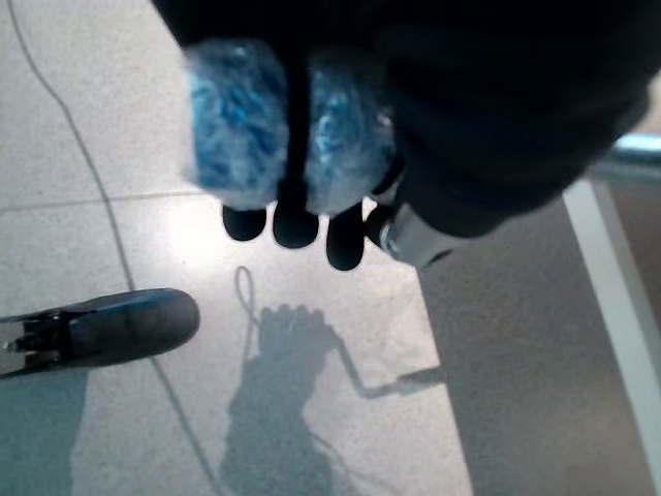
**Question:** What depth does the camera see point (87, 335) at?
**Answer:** The camera is 298 mm from point (87, 335).

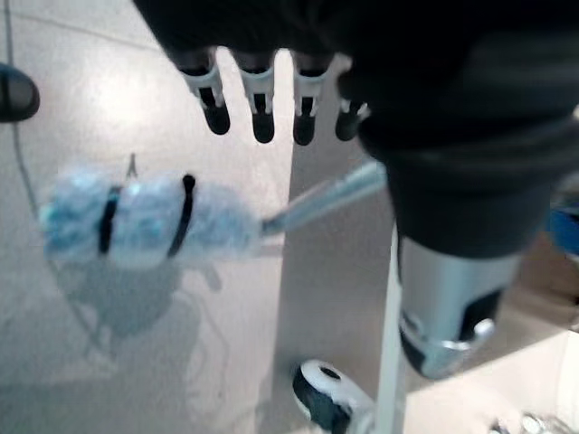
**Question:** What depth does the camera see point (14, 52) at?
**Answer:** The camera is 328 mm from point (14, 52).

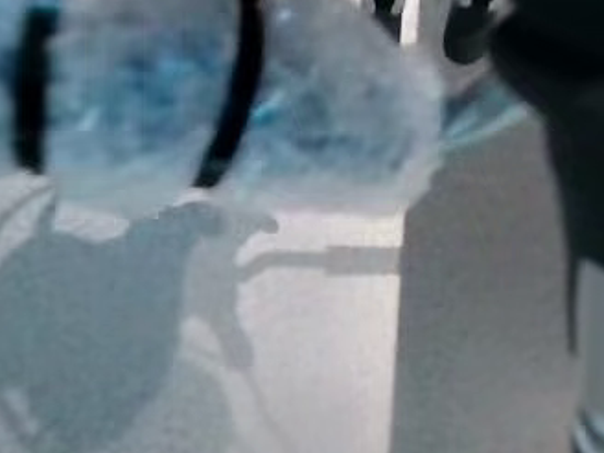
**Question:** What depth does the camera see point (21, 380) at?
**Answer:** The camera is 390 mm from point (21, 380).

